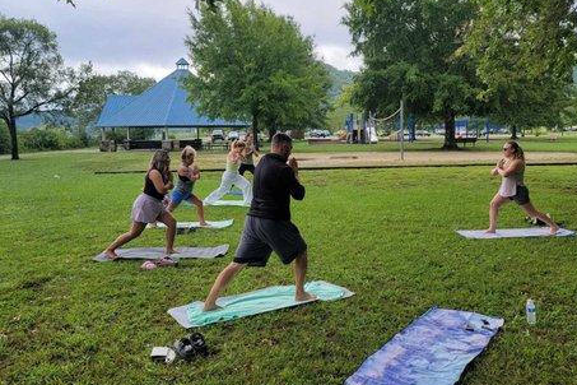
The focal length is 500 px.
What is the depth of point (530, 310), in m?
4.48
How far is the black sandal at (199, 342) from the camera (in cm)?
400.8
